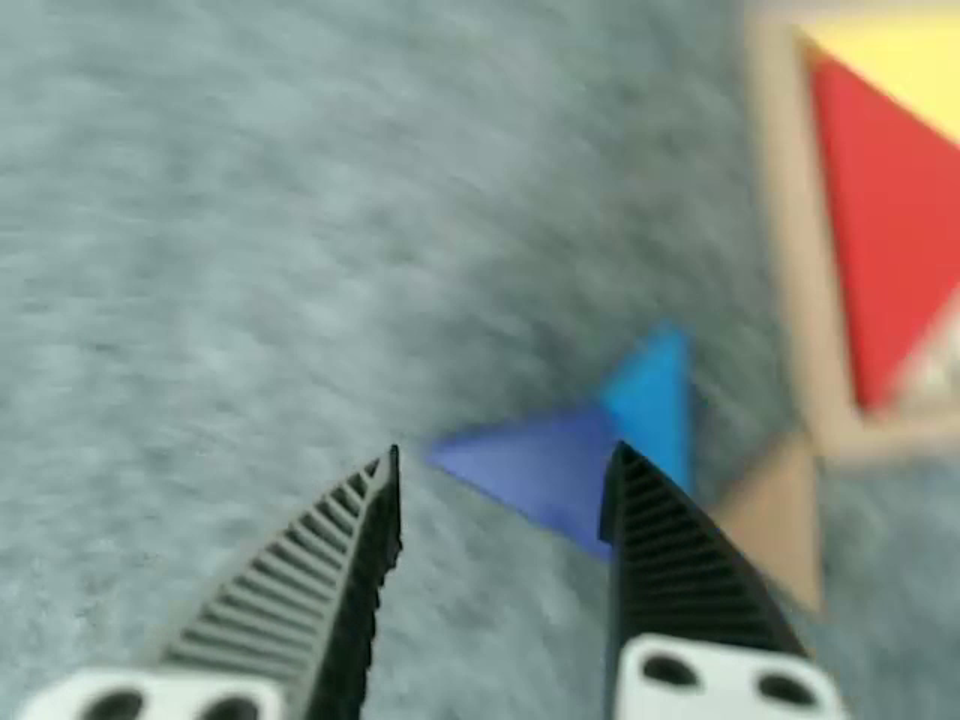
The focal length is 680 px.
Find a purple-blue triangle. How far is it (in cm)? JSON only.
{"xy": [542, 465], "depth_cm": 16.3}
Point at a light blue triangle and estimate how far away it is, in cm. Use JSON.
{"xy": [648, 396], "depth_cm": 16.3}
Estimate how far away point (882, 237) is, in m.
0.158
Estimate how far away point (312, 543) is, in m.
0.094
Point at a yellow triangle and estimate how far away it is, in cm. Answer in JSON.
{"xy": [905, 51], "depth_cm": 15.5}
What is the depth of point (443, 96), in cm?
17.1
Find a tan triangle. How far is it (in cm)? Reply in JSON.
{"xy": [768, 518], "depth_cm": 16.6}
